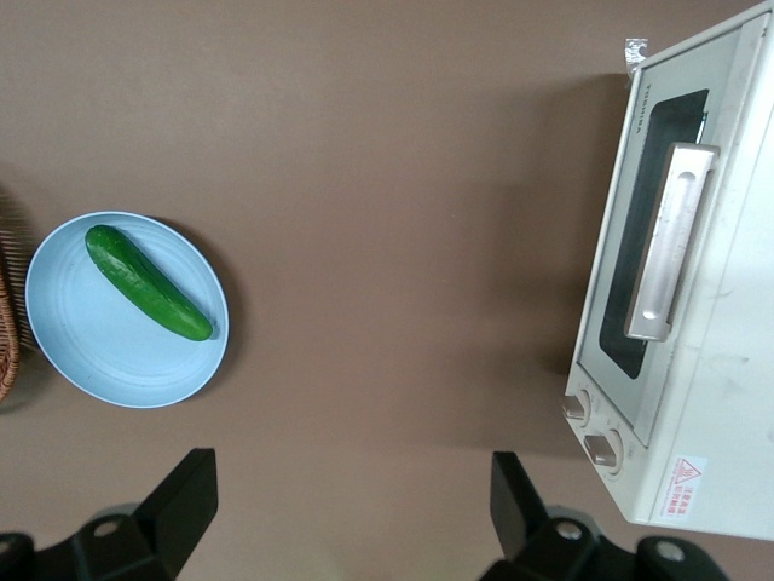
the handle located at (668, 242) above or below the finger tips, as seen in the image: above
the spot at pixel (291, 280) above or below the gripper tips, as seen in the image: above
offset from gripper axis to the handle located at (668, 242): right: 0.193 m and up: 0.065 m
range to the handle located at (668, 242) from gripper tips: 0.262 m
